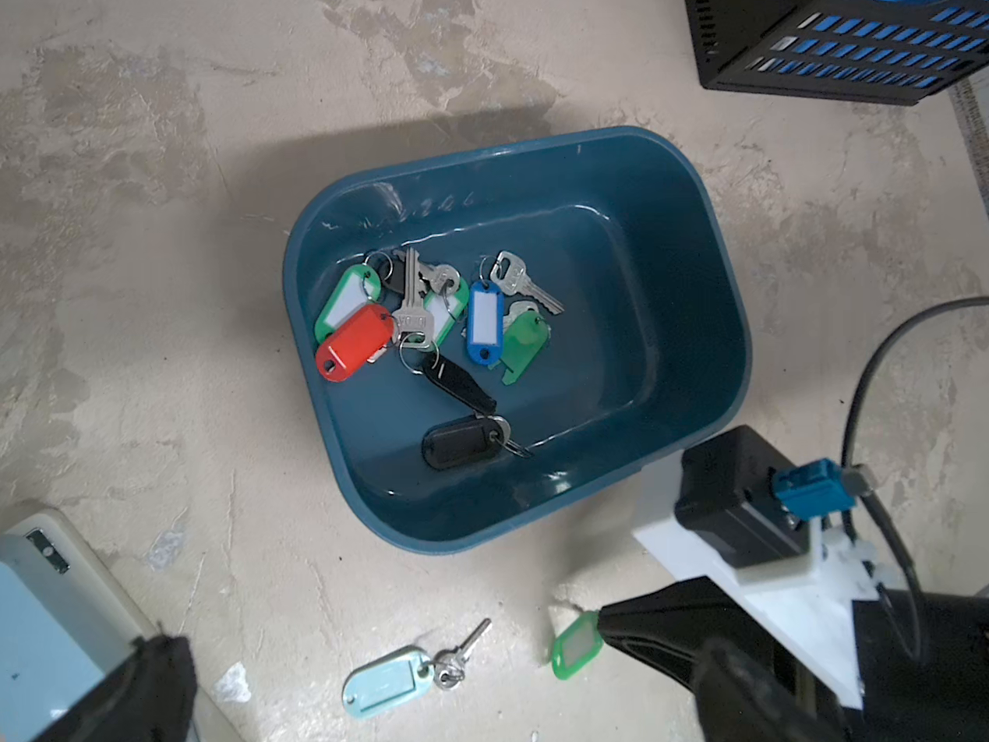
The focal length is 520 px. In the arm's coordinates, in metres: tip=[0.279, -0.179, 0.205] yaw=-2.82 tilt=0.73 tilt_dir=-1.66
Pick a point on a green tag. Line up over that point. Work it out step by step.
Green tag: at (360, 285)
Going straight down, the gripper lands at: (322, 541)
Offset right in the image ≈ 0.014 m
Offset up in the image ≈ 0.125 m
Image right, in the arm's axes = (cos(yaw), sin(yaw)) = (cos(-2.82), sin(-2.82)) = (-0.949, -0.316)
Image up, in the arm's axes = (-sin(yaw), cos(yaw)) = (0.316, -0.949)
Move = offset right · image right + offset up · image up = 0.014 · (-0.949, -0.316) + 0.125 · (0.316, -0.949) = (0.026, -0.123) m
Goal = tip + move = (0.279, -0.179) + (0.026, -0.123) = (0.305, -0.302) m
Length of the move = √(0.026² + (-0.123)²) = 0.126 m
Lined up before the move (within 0.02 m)? 0.126 ≥ 0.02, so no
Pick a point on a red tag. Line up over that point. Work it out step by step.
Red tag: at (365, 333)
Going straight down, the gripper lands at: (322, 541)
Offset right in the image ≈ 0.018 m
Offset up in the image ≈ 0.102 m
Image right, in the arm's axes = (cos(yaw), sin(yaw)) = (cos(-2.82), sin(-2.82)) = (-0.949, -0.316)
Image up, in the arm's axes = (-sin(yaw), cos(yaw)) = (0.316, -0.949)
Move = offset right · image right + offset up · image up = 0.018 · (-0.949, -0.316) + 0.102 · (0.316, -0.949) = (0.015, -0.102) m
Goal = tip + move = (0.279, -0.179) + (0.015, -0.102) = (0.294, -0.281) m
Length of the move = √(0.015² + (-0.102)²) = 0.103 m
Lined up before the move (within 0.02 m)? 0.103 ≥ 0.02, so no
